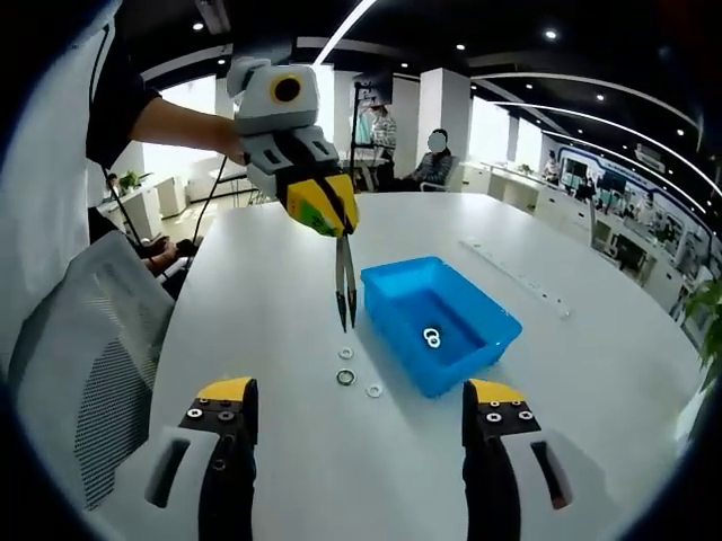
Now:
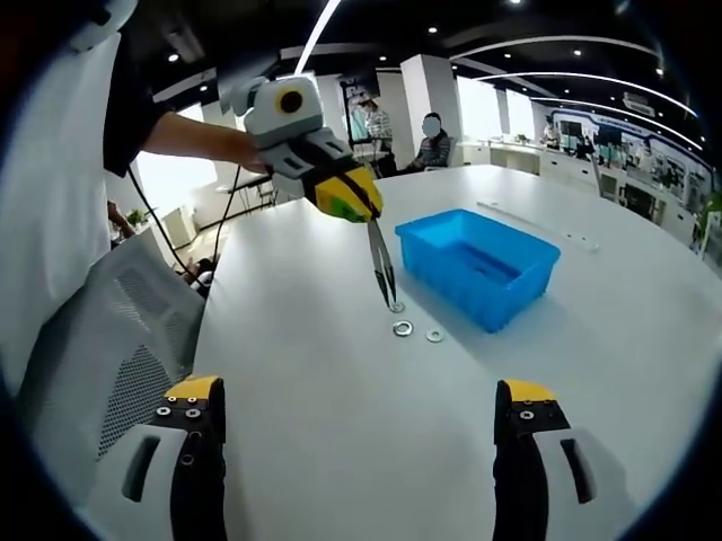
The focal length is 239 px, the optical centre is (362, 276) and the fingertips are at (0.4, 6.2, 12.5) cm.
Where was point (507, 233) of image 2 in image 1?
[474, 295]
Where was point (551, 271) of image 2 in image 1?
[506, 347]
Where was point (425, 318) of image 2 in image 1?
[370, 369]
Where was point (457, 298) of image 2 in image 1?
[404, 356]
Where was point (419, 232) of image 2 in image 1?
[383, 278]
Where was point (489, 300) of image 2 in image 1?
[430, 373]
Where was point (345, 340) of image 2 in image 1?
[291, 377]
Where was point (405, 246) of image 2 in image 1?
[367, 289]
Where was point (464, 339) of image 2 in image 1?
[401, 400]
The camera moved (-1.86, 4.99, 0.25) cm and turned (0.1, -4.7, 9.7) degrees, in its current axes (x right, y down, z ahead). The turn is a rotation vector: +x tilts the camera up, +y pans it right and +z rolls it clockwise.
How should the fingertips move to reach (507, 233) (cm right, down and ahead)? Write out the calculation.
Match in image 1: (474, 295)
Lens distortion: too large to triangulate
Depth by eye ≈ 25.4 cm
Right of the camera ≈ 17.9 cm
Down from the camera ≈ -5.2 cm
From the fingertips = (right, down, depth) - fingertips = (17.9, -5.2, 25.4) - (0.4, 6.2, 12.5) = (17.5, -11.4, 12.9) cm
Between the fingers? no
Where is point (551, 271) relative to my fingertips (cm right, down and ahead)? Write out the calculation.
Match in image 1: (506, 347)
Lens distortion: too large to triangulate
Depth by eye ≈ 18.8 cm
Right of the camera ≈ 19.3 cm
Down from the camera ≈ -0.5 cm
From the fingertips = (right, down, depth) - fingertips = (19.3, -0.5, 18.8) - (0.4, 6.2, 12.5) = (18.9, -6.7, 6.3) cm
Between the fingers? no
